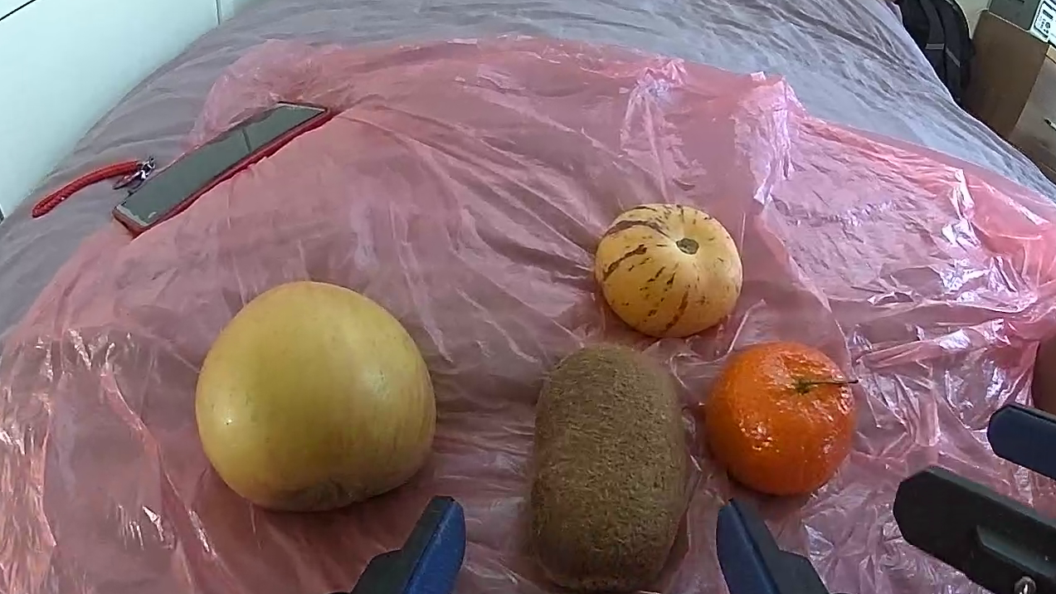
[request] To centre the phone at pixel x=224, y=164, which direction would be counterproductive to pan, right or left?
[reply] right
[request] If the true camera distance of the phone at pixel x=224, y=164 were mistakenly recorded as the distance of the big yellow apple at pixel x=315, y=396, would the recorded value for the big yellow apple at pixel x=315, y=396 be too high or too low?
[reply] too high
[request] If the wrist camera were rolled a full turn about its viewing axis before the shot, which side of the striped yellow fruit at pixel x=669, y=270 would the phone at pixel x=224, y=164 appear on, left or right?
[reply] left
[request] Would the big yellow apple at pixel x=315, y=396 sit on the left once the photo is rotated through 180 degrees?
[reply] no
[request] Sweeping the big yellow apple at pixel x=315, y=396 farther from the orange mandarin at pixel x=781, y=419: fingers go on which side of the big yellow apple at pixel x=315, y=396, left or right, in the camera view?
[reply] right
